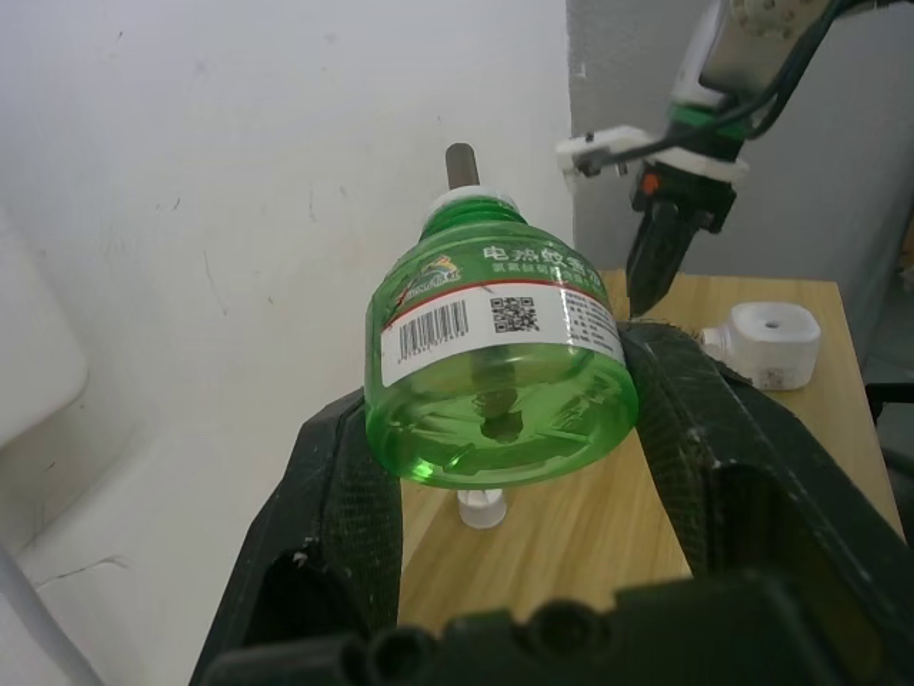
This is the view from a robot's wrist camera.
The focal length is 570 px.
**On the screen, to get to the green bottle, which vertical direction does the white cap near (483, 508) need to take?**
up

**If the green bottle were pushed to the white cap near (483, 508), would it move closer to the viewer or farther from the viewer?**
farther

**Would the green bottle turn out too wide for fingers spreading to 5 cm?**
No

